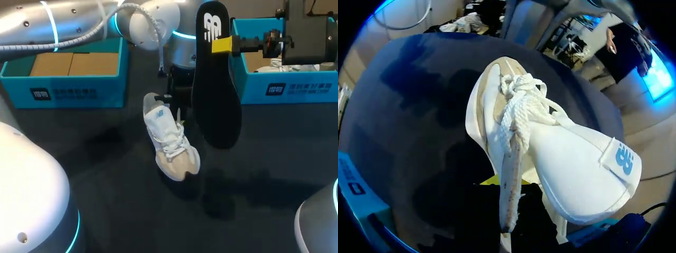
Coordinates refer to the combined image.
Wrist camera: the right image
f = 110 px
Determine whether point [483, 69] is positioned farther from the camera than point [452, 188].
Yes.
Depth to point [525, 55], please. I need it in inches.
13.5
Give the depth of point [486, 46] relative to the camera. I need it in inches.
12.4
